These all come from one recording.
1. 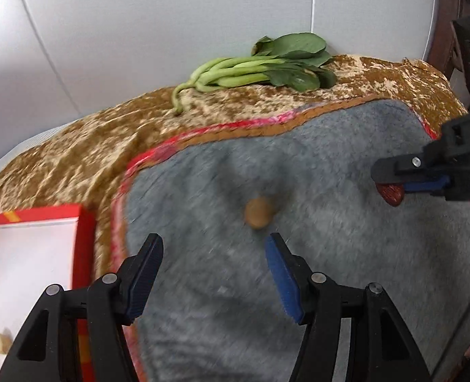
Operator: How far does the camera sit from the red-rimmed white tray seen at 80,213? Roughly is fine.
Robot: 15cm
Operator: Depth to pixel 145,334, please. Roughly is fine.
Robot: 12cm
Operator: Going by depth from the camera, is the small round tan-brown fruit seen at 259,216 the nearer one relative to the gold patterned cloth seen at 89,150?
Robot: Yes
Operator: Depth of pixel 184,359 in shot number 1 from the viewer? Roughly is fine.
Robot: 11cm
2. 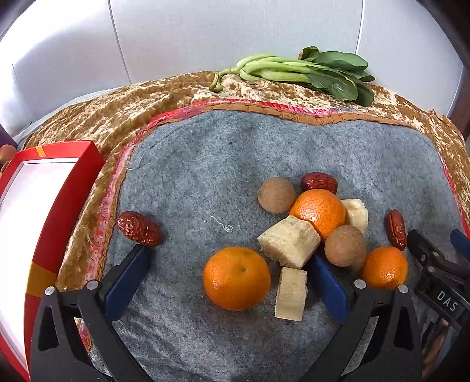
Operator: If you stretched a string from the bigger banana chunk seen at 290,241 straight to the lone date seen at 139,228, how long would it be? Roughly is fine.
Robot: 8cm
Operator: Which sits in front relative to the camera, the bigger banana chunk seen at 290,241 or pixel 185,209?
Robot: The bigger banana chunk seen at 290,241
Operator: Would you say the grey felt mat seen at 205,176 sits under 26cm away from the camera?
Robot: Yes
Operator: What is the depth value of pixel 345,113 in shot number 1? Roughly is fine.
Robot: 20cm
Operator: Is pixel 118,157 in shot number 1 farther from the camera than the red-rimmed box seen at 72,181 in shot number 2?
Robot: Yes
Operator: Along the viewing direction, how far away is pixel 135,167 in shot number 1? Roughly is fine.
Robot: 18cm
